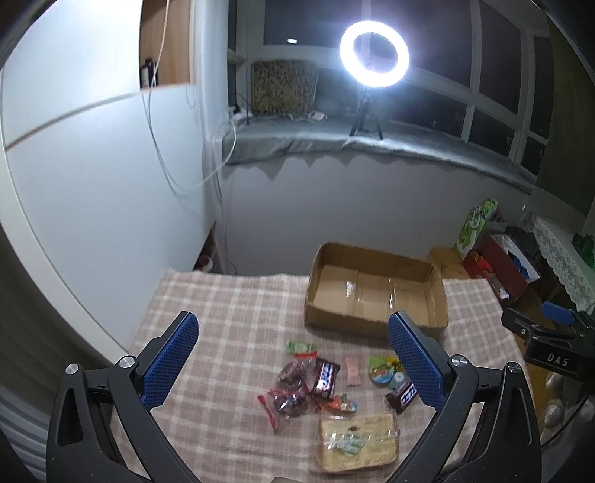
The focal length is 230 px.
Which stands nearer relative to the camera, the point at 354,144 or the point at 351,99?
the point at 354,144

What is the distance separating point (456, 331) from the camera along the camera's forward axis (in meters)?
0.360

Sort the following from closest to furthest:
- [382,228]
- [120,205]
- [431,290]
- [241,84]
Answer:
[120,205]
[431,290]
[382,228]
[241,84]

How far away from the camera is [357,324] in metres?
0.342

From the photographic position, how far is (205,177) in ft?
2.354

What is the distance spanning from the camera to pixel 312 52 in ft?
3.200

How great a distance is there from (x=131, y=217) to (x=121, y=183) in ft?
0.232

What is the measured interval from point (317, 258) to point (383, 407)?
11.71 inches

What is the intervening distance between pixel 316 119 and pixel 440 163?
0.595 meters

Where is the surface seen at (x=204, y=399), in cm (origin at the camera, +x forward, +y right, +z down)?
(27.1, -13.4, 23.1)

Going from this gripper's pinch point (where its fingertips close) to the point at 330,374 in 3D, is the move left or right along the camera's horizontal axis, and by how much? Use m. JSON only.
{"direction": "right", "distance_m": 0.054}

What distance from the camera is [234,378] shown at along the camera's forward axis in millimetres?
306

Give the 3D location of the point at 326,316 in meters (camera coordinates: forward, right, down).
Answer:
(0.348, 0.053, 0.109)

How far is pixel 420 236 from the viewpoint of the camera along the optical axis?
0.907 metres

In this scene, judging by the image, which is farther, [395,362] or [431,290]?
[431,290]

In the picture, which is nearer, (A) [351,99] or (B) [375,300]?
(B) [375,300]

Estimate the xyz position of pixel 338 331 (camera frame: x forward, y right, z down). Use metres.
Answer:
(0.377, 0.079, 0.147)

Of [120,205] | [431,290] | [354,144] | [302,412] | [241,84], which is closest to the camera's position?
[302,412]

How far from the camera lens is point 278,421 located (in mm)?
255

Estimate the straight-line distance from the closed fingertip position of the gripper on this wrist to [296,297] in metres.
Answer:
0.314

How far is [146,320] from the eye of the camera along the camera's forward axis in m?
0.368

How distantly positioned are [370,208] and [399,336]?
0.800 meters

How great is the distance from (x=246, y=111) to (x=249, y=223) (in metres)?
0.535

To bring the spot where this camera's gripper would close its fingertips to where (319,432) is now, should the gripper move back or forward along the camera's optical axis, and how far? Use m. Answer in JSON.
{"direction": "forward", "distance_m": 0.108}

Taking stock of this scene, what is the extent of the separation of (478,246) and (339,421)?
3.202 feet

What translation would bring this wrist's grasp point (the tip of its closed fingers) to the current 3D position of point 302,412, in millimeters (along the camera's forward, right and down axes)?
(137, 14, 203)

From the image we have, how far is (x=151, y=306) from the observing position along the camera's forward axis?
0.394 m
